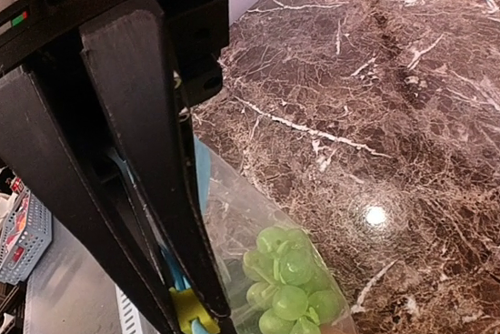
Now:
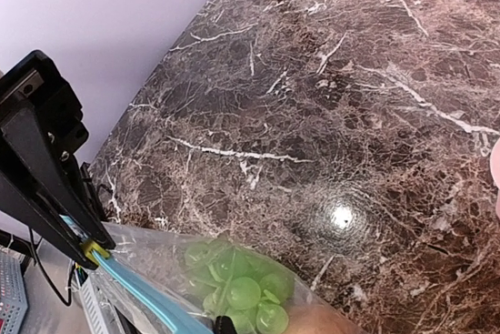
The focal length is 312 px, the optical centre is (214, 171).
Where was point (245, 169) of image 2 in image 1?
[317, 149]
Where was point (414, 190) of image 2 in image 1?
[488, 214]
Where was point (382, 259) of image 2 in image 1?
[442, 277]
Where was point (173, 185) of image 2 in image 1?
[234, 148]
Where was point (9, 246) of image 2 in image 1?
hidden
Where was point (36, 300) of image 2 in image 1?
[62, 236]
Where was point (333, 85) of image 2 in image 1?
[423, 84]
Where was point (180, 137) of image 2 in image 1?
[249, 101]
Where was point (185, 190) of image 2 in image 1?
[246, 156]
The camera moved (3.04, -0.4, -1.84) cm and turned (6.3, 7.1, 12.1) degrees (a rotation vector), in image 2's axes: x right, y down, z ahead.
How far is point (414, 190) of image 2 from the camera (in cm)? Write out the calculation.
In image 1: (488, 214)
Lens distortion: too large to triangulate
Estimated depth ≈ 20.9 cm
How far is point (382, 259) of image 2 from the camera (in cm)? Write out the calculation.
In image 1: (442, 277)
Lens distortion: too large to triangulate
Estimated depth ≈ 20.4 cm
